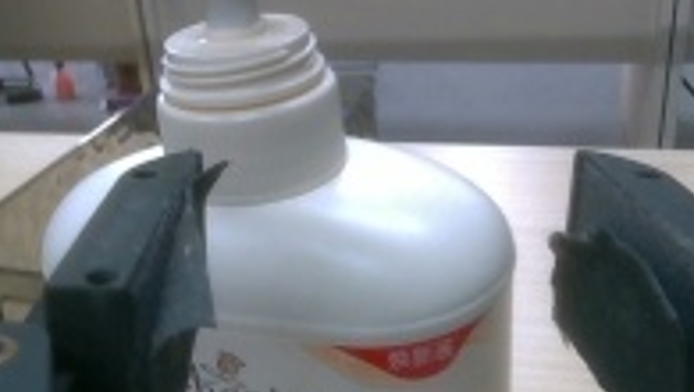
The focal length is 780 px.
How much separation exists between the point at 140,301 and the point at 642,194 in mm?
56

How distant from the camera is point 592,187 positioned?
0.097m

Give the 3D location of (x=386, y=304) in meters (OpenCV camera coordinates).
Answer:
(0.007, 0.020, 0.142)

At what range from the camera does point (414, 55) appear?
172.6 centimetres

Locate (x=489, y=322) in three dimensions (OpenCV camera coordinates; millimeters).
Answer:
(27, 24, 153)

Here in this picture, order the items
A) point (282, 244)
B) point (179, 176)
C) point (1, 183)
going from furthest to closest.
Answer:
point (1, 183) > point (282, 244) > point (179, 176)

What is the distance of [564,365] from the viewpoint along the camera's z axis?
1.227 ft

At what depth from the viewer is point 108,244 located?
0.077 m

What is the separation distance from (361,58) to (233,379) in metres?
1.644

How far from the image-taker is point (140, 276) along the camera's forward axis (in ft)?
0.239

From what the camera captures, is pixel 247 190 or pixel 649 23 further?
pixel 649 23

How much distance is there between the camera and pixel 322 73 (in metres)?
0.151

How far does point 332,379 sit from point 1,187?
51.7 centimetres

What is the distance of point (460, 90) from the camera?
2.396 meters

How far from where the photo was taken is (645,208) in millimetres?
85

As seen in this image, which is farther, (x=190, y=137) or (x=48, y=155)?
(x=48, y=155)

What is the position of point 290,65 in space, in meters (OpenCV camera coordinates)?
(-0.011, -0.025, 0.145)

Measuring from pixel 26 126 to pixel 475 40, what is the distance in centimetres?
151.9

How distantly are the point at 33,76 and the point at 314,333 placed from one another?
2.797m

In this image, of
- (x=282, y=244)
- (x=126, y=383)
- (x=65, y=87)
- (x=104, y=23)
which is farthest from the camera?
(x=65, y=87)

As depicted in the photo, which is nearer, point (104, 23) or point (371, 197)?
point (371, 197)

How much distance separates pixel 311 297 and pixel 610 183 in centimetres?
6.6

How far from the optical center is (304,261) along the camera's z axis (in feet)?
0.472
